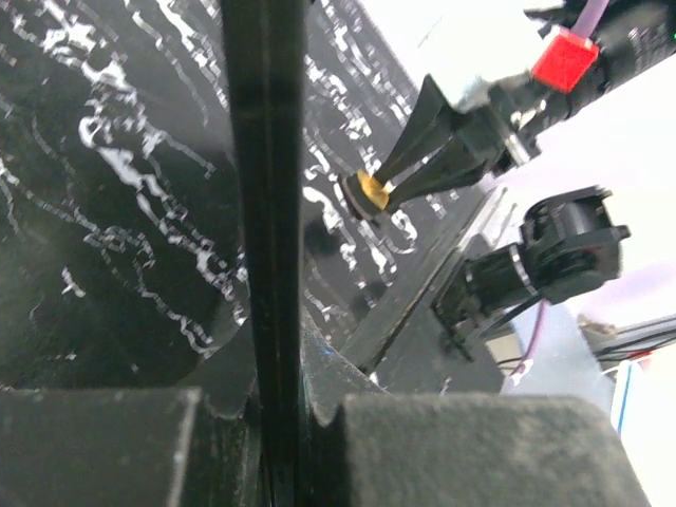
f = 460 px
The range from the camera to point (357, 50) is 23 in.
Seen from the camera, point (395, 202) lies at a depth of 14 in.
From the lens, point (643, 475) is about 26 in away.
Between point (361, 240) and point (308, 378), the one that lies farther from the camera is point (361, 240).
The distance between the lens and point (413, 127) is 12 in.
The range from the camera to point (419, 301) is 17 in.
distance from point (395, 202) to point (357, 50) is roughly 13 in
